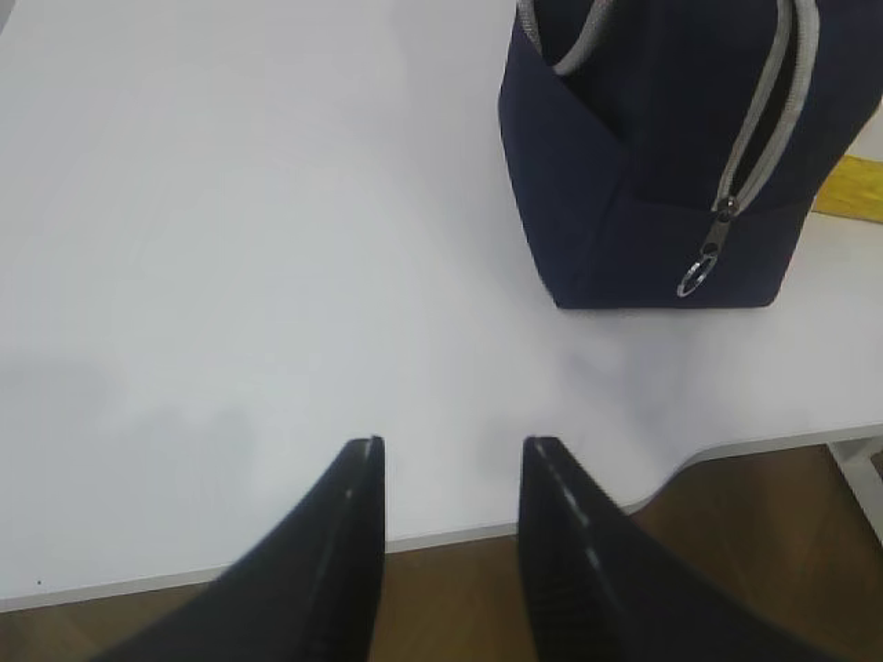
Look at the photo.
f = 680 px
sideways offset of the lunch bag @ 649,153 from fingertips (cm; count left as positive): -9.1
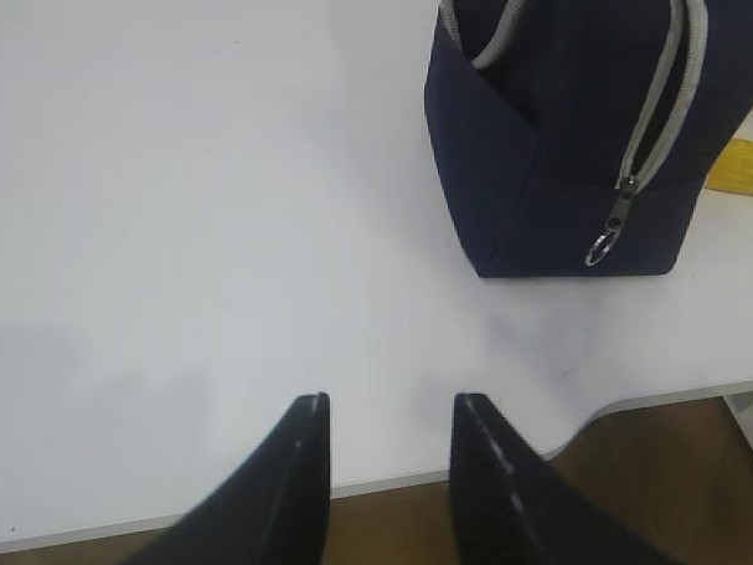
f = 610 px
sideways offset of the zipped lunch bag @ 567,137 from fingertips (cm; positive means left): -9.1
